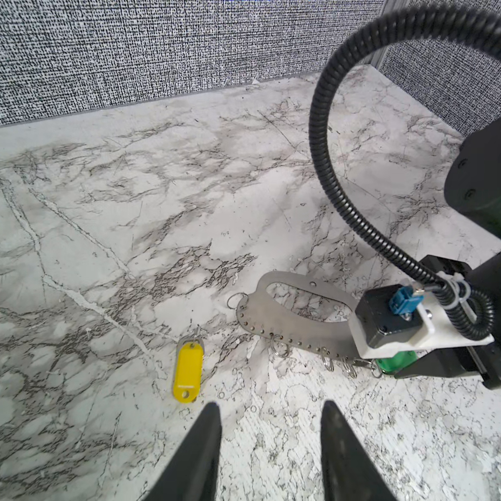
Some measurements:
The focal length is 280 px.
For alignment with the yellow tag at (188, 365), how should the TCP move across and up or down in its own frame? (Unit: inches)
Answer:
2.8 in left and 4.3 in down.
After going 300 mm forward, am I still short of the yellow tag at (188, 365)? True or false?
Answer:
False.
